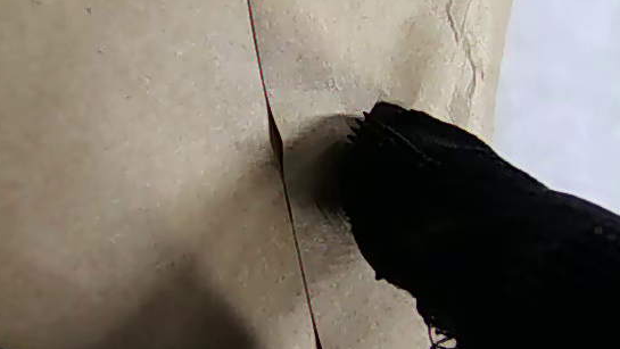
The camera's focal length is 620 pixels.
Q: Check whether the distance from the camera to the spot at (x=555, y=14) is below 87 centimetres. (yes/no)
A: yes
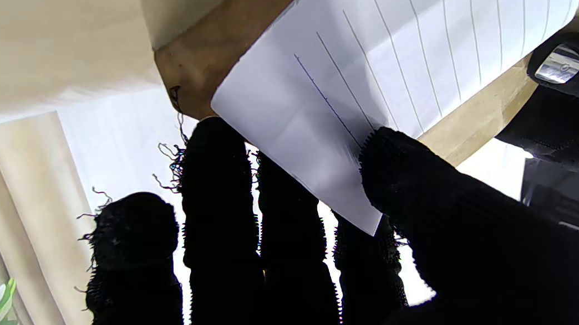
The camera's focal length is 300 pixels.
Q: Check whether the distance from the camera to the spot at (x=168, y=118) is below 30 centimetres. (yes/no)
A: no
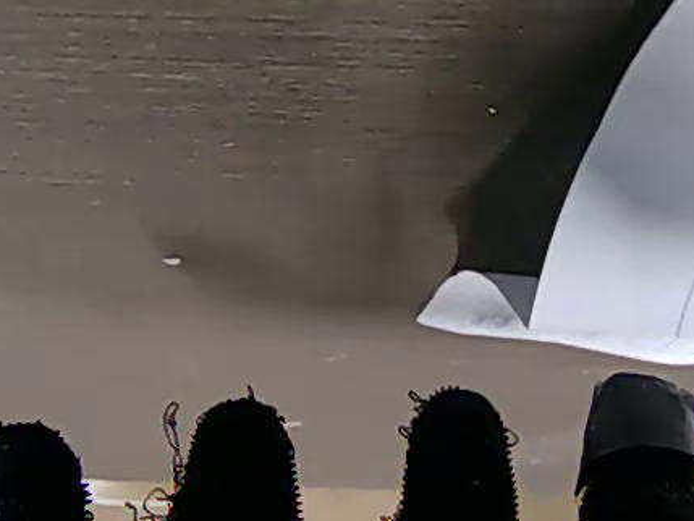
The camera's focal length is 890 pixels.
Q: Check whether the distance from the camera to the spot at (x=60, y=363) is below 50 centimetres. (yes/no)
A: yes
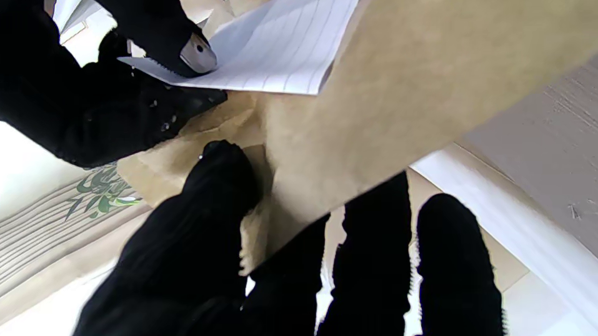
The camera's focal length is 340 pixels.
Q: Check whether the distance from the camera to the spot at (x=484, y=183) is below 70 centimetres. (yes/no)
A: yes
